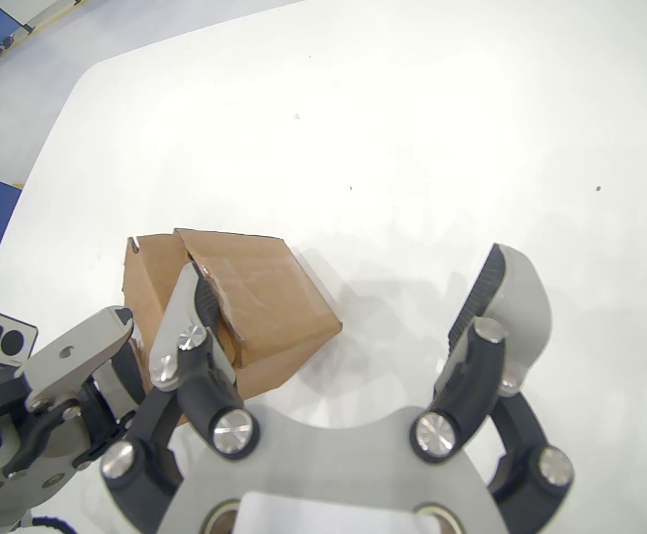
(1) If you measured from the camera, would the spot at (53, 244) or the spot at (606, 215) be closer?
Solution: spot at (606, 215)
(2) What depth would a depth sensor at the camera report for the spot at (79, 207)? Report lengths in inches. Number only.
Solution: 14.4
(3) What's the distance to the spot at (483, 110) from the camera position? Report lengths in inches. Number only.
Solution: 8.2
